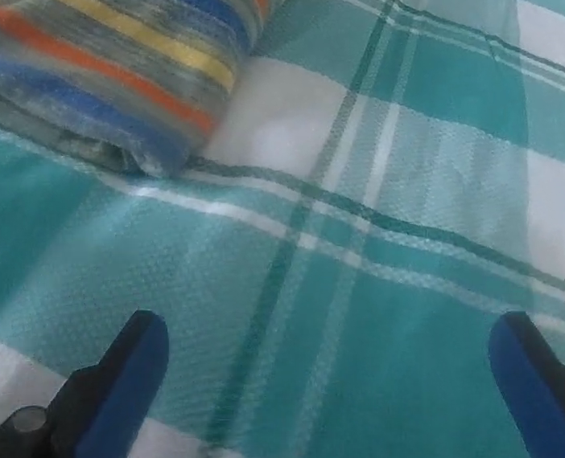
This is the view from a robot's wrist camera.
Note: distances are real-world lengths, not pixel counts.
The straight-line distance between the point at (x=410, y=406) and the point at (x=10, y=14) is 21.2 cm.
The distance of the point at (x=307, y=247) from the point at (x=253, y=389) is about 4.7 cm.
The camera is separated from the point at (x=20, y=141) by 15.4 cm.
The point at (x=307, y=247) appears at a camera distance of 14.8 cm.
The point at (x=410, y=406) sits 12.4 cm from the camera.
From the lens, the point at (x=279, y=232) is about 14.9 cm away.
